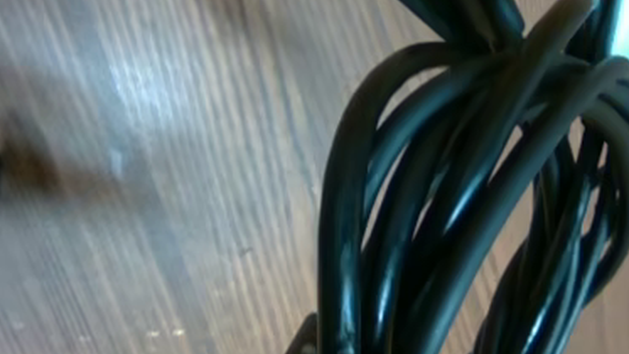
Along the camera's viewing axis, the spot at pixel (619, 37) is 10.4 centimetres out.
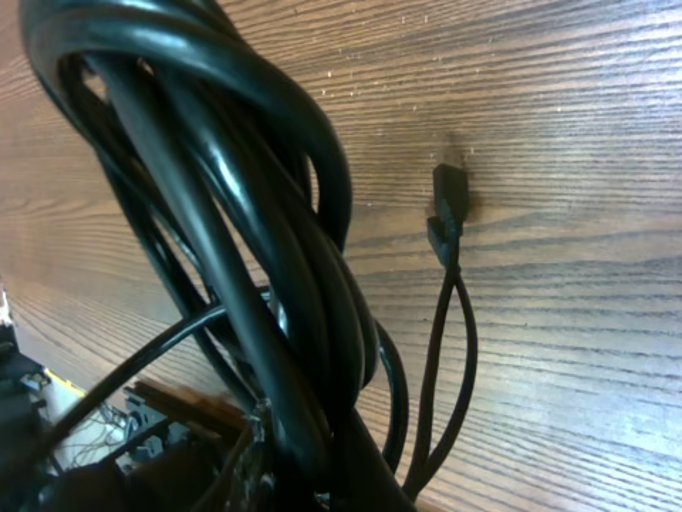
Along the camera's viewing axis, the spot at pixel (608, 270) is 21.0 centimetres out.
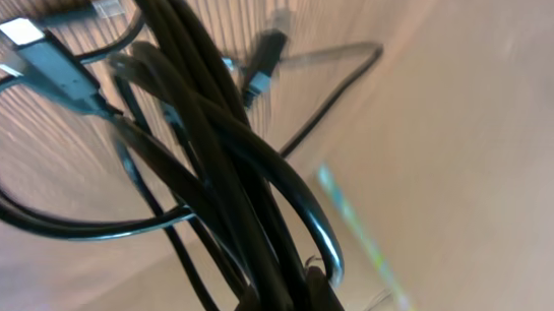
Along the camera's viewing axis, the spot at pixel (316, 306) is 6.6 centimetres out.
